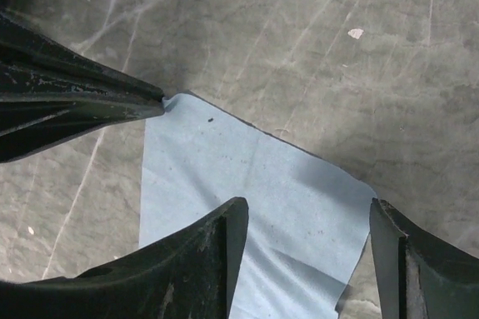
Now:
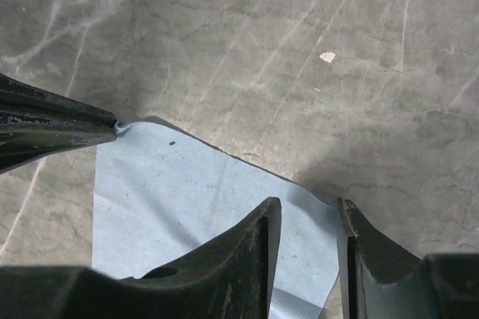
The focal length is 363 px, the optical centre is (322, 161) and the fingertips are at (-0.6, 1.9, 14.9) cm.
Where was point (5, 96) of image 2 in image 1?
[69, 67]
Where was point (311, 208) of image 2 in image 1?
[337, 184]
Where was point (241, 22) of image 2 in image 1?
[275, 2]
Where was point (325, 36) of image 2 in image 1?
[353, 12]
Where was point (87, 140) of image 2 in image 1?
[138, 113]
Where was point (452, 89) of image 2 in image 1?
out of view
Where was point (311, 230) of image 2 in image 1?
[336, 206]
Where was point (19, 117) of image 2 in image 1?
[81, 87]
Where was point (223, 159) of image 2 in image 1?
[256, 135]
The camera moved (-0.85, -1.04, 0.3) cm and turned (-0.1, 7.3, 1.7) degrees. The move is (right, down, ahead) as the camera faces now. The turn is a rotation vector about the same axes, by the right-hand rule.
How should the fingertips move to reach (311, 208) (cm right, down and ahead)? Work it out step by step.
Match in image 1: (337, 184)
Lens distortion: small
Without the rotation = (337, 184) rotated by (0.1, -7.3, -1.7) degrees = (291, 184)
Parallax in y = 184 - 208 = -24 px
Pixels from centre = 184 - 161 = 23 px
Depth = (focal length × move down - pixels from centre × move ahead) / parallax = (363 × (-1.04) - 23 × 0.3) / (-24) = (-377.52 - 6.9) / (-24) = -384.42 / (-24) = 16.0 cm
Right of the camera = (x - centre x) × depth / focal length = (311 - 322) × 16.0 / 363 = -0.5 cm
Down from the camera = (y - centre y) × depth / focal length = (208 - 161) × 16.0 / 363 = 2.1 cm
Offset = (right, down, depth) - fingertips = (-0.5, 2.1, 16.0) - (-0.6, 1.9, 14.9) = (0.1, 0.2, 1.1) cm
Would the fingertips close on that exact spot? maybe
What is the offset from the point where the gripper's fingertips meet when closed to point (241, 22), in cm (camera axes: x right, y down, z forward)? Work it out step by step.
Match in image 1: (275, 2)
Lens distortion: small
Without the rotation = (275, 2) rotated by (0.1, -7.3, -1.7) degrees = (222, -1)
Parallax in y = -1 - 22 = -23 px
Pixels from centre = -1 - 161 = -162 px
Depth = (focal length × move down - pixels from centre × move ahead) / parallax = (363 × (-1.04) - (-162) × 0.3) / (-23) = (-377.52 - (-48.6)) / (-23) = -328.92 / (-23) = 14.3 cm
Right of the camera = (x - centre x) × depth / focal length = (241 - 322) × 14.3 / 363 = -3.2 cm
Down from the camera = (y - centre y) × depth / focal length = (22 - 161) × 14.3 / 363 = -5.5 cm
Offset = (right, down, depth) - fingertips = (-3.2, -5.5, 14.3) - (-0.6, 1.9, 14.9) = (-2.6, -7.4, -0.6) cm
Would the fingertips close on that exact spot? no
